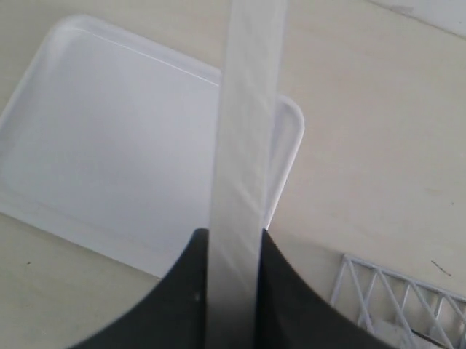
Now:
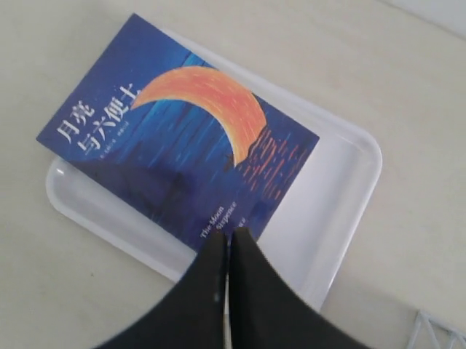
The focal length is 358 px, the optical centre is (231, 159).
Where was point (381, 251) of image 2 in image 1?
[307, 205]
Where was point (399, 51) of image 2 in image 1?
[311, 15]
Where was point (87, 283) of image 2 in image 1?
[24, 271]
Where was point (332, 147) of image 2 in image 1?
hidden
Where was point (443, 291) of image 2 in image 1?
[363, 233]
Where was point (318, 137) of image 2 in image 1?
hidden
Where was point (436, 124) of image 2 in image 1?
[349, 82]
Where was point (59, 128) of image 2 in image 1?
out of view
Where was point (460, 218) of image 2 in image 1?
[375, 166]
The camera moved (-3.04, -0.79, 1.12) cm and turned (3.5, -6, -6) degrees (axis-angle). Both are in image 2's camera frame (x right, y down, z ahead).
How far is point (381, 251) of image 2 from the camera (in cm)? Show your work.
In image 1: (307, 205)
Lens distortion: small
Corrected for the turn = (307, 205) rotated by (-3.5, 6, 6) degrees = (342, 239)
Parallax in x = 342 − 381 = -39 px
Pixels from centre = 342 − 231 = 111 px
Depth = (focal length × move right − pixels from centre × move ahead) / parallax = (358 × (-3.04) − 111 × 1.12) / (-39) = (-1088.32 − 124.32) / (-39) = -1212.64 / (-39) = 31.1 cm
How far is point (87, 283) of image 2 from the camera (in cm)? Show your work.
In image 1: (24, 271)
Lens distortion: small
Corrected for the turn = (24, 271) rotated by (-3.5, 6, 6) degrees = (57, 269)
Parallax in x = 57 − 87 = -30 px
Pixels from centre = 57 − 231 = -174 px
Depth = (focal length × move right − pixels from centre × move ahead) / parallax = (358 × (-3.04) − (-174) × 1.12) / (-30) = (-1088.32 − (-194.88)) / (-30) = -893.44 / (-30) = 29.8 cm
